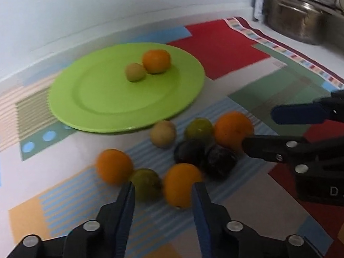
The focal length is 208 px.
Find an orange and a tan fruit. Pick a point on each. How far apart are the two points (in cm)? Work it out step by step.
Orange: pixel (181, 184), depth ~ 15.0 cm
Tan fruit: pixel (163, 133), depth ~ 19.7 cm
Offset in the image plane ~ 4.0 cm
Depth offset = 19.7 - 15.0 = 4.7 cm
Distance = sqrt(offset in the image plane**2 + depth offset**2) = sqrt(4.0**2 + 4.7**2) = 6.2 cm
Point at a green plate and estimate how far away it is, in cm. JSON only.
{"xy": [97, 105], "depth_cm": 25.3}
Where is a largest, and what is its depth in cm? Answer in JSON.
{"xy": [233, 129], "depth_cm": 17.8}
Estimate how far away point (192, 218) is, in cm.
15.7
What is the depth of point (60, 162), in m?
0.20
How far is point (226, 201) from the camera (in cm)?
16.5
